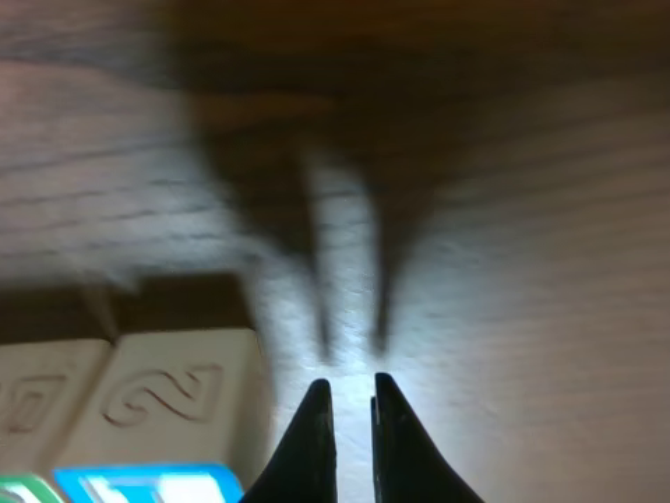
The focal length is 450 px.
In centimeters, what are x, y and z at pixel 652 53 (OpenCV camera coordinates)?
(4.7, -2.9, 6.6)

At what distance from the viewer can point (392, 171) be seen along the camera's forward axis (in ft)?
0.251

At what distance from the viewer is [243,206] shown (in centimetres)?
8.0

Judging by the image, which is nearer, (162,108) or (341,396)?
(162,108)

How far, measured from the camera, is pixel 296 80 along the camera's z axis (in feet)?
0.223

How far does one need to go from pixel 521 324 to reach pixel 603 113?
1.81 inches

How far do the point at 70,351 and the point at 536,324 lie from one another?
0.101m

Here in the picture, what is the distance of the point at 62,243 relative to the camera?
8.5 cm

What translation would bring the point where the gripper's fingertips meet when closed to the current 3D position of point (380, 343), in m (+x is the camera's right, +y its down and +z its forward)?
(0.009, -0.014, 0.005)

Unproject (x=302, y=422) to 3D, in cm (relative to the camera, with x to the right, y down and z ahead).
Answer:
(-0.5, 2.8, 7.4)

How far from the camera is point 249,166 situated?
3.00 inches

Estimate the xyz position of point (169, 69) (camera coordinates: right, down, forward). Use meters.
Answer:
(-0.025, -0.027, 0.067)

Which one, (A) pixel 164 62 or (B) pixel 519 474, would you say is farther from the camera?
(B) pixel 519 474

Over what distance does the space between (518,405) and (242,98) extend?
0.097m

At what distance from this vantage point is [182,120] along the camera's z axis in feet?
0.235

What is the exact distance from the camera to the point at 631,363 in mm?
104

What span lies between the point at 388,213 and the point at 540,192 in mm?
27

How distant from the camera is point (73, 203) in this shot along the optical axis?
3.15 inches

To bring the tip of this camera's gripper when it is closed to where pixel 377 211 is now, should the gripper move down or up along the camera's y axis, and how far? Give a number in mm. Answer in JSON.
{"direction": "up", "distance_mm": 42}

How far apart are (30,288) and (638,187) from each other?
11.7 cm

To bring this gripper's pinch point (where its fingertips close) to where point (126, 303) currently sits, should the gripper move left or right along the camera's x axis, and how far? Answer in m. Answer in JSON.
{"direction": "left", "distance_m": 0.044}

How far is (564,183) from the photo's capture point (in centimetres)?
7.8

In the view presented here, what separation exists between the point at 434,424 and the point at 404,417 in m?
0.049

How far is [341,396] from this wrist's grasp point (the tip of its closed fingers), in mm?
16

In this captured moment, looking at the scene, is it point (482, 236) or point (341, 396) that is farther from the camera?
point (341, 396)

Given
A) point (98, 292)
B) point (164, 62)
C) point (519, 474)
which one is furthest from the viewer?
point (519, 474)

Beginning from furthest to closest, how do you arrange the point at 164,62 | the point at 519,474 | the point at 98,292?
the point at 519,474 → the point at 98,292 → the point at 164,62
